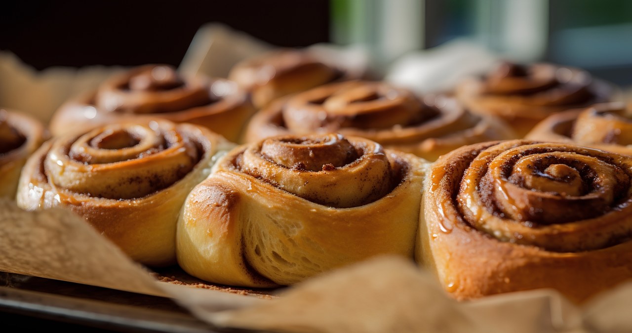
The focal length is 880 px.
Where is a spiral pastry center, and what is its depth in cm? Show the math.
Position in the image: (323, 168)
Edges: (237, 158), (396, 177)
Size in the image = sqrt((396 - 237)^2 + (177 - 158)^2) = 160 px
Real size: about 5.5 cm
Distance from the camera = focal length * real size / size in the image = 880 * 5.5 / 160 = 30.2 cm
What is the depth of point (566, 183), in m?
0.28
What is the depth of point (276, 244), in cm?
29.6
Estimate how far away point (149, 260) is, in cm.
31.9
